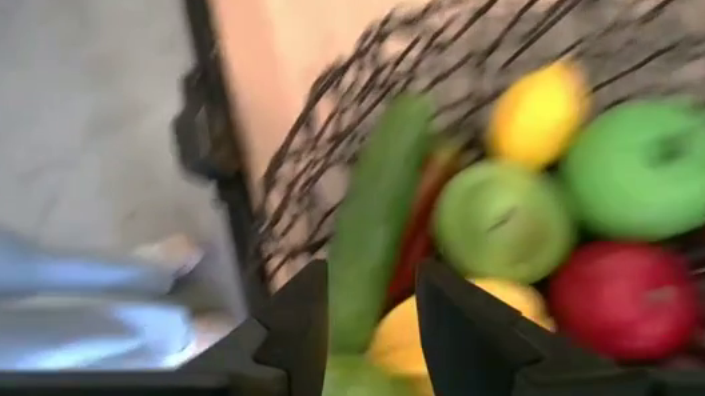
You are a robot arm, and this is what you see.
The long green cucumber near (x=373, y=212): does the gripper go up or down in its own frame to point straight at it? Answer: Down.
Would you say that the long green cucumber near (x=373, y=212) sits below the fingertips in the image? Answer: No.
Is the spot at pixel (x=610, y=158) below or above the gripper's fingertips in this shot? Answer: Above.
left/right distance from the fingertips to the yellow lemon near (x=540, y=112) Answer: 4.3 inches to the right.
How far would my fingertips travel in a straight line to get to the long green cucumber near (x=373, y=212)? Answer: About 5.5 inches.
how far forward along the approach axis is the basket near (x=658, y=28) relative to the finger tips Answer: About 9.2 inches.
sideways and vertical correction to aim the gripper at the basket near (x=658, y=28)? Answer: 8.6 inches to the right, then 2.5 inches up.
